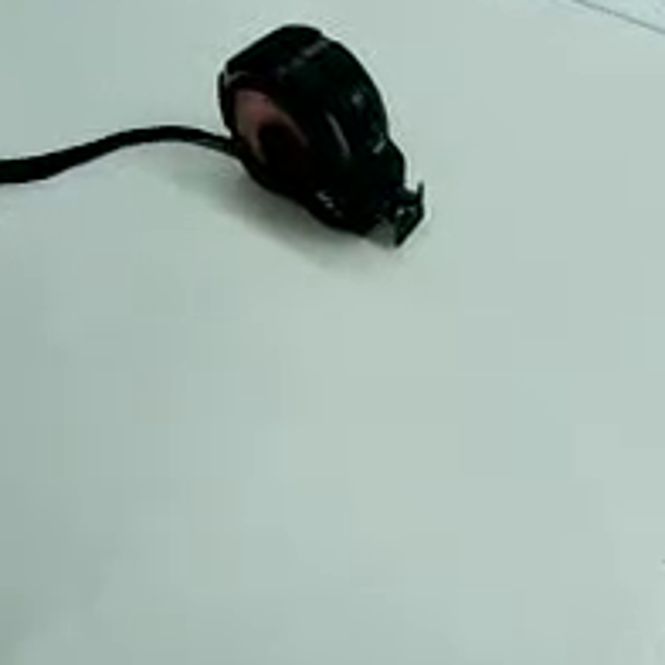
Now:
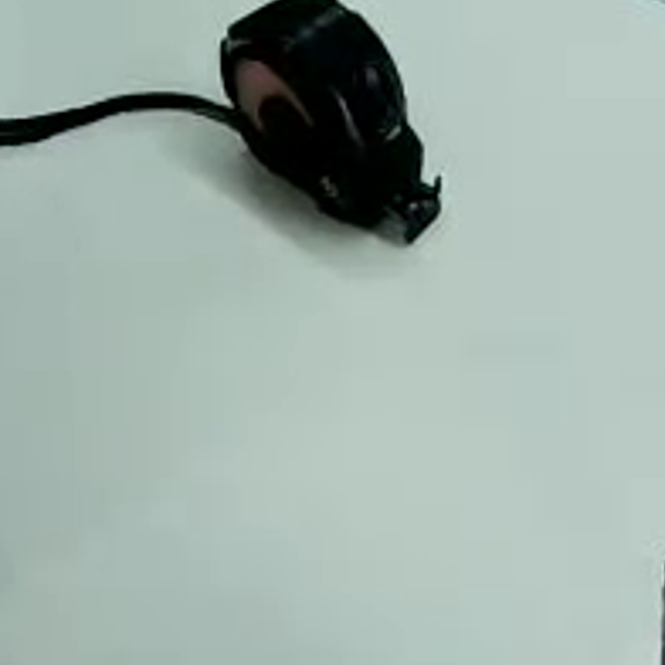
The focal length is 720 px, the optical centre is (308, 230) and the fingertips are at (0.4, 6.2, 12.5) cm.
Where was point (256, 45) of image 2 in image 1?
[252, 77]
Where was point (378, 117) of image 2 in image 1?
[365, 133]
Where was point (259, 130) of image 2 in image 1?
[257, 155]
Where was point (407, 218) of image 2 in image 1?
[395, 222]
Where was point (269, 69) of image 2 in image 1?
[266, 97]
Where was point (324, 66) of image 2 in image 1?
[315, 92]
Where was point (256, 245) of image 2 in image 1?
[256, 263]
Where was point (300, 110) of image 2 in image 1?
[296, 132]
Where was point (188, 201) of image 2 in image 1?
[191, 225]
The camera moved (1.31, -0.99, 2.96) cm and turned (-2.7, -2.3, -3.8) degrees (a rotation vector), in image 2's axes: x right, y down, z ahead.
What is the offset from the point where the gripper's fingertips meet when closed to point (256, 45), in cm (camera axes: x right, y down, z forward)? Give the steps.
Match in image 1: (252, 77)
Lens distortion: small
Corrected for the turn = (252, 77) rotated by (2.7, 2.3, 3.8) degrees = (292, 39)
Shift in x = 292 − 256 = 36 px
Pixels from centre = 292 − 308 = -16 px
Depth = (focal length × move right − pixels from centre × move ahead) ÷ shift = (720 × 1.31 − (-16) × 2.96) ÷ 36 = (943.2 − (-47.36)) ÷ 36 = 990.56 ÷ 36 = 27.5 cm
Right of the camera ≈ -2.0 cm
Down from the camera ≈ -7.3 cm
From the fingertips = (right, down, depth) − fingertips = (-2.0, -7.3, 27.5) − (0.4, 6.2, 12.5) = (-2.4, -13.5, 15.0) cm
Would closing now pinch that exact spot? no
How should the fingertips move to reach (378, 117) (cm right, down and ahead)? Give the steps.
Match in image 1: (365, 133)
Lens distortion: small
Corrected for the turn = (365, 133) rotated by (2.7, 2.3, 3.8) degrees = (402, 103)
Shift in x = 402 − 378 = 24 px
Pixels from centre = 402 − 308 = 94 px
Depth = (focal length × move right − pixels from centre × move ahead) ÷ shift = (720 × 1.31 − 94 × 2.96) ÷ 24 = (943.2 − 278.24) ÷ 24 = 664.96 ÷ 24 = 27.7 cm
Right of the camera = (x − centre x) × depth ÷ focal length = (378 − 308) × 27.7 ÷ 720 = 2.7 cm
Down from the camera = (y − centre y) × depth ÷ focal length = (117 − 230) × 27.7 ÷ 720 = -4.3 cm
From the fingertips = (right, down, depth) − fingertips = (2.7, -4.3, 27.7) − (0.4, 6.2, 12.5) = (2.3, -10.5, 15.2) cm
Would closing now pinch that exact spot? no
